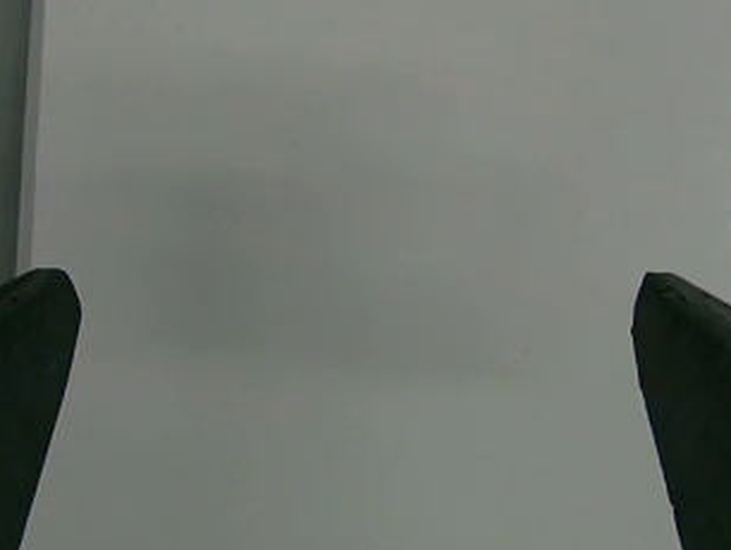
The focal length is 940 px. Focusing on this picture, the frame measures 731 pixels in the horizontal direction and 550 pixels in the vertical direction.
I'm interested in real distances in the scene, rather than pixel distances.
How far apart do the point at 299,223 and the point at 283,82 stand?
6.1cm

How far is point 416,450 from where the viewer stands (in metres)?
0.399

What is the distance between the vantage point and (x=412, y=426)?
39.9 centimetres

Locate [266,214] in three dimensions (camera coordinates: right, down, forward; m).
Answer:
(-0.043, -0.027, 0.407)

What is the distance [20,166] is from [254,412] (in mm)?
174

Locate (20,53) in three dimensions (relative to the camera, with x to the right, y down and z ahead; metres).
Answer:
(-0.173, -0.111, 0.462)

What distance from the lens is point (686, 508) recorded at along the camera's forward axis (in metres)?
0.127

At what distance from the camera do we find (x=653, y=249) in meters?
0.361

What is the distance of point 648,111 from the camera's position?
0.355 metres

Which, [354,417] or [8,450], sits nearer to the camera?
[8,450]

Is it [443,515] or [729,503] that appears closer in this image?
[729,503]

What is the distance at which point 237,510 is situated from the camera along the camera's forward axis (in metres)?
0.427

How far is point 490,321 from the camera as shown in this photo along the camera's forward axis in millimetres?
383

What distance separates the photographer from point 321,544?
16.43 inches

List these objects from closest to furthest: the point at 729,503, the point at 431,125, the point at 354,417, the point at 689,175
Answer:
the point at 729,503, the point at 689,175, the point at 431,125, the point at 354,417

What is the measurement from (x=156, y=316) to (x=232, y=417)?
5.7cm

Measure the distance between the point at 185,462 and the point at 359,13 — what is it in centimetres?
21.4

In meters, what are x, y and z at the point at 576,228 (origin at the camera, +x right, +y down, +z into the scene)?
(0.084, -0.019, 0.369)

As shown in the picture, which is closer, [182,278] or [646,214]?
[646,214]

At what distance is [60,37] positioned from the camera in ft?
1.405

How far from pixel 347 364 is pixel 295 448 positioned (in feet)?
0.148

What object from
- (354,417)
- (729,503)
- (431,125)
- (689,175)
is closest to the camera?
(729,503)

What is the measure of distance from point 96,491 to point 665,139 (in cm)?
30.0
